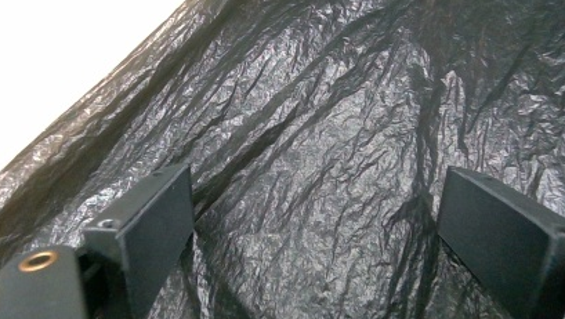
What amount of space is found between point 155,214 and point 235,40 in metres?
0.102

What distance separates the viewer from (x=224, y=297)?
0.315 ft

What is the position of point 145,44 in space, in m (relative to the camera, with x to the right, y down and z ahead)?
(-0.063, -0.053, 0.137)

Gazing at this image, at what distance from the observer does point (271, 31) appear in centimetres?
14.7

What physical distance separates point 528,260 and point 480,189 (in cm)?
1.8

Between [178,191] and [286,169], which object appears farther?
[286,169]

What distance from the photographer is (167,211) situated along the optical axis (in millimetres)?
75

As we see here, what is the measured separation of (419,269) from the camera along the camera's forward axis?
3.85 inches

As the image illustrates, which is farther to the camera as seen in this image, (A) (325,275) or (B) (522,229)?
(A) (325,275)

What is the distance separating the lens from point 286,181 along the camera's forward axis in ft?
0.366

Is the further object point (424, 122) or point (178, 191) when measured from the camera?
point (424, 122)

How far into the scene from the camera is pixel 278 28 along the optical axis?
0.148 m

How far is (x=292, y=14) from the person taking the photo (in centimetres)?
15.2

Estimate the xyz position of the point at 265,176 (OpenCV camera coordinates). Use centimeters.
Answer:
(-0.6, 0.6, 11.3)

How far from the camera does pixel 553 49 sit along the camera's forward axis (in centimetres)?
13.9

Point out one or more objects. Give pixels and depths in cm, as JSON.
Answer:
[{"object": "bag", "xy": [325, 116], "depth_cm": 12.3}]

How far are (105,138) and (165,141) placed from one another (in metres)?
0.022

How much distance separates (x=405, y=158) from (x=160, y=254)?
0.297ft
